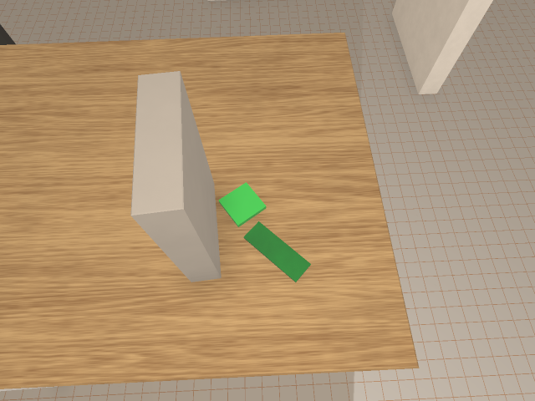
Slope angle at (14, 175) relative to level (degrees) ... 0°
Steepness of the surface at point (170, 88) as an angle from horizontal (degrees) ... 0°
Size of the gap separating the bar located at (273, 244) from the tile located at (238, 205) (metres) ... 0.011 m
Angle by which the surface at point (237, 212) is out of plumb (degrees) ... 90°
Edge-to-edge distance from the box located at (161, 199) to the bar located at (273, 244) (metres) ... 0.034 m
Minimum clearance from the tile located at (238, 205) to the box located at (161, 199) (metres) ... 0.005 m
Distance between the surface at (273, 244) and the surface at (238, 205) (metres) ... 0.075 m
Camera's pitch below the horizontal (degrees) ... 63°
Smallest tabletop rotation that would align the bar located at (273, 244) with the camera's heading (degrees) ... 48°
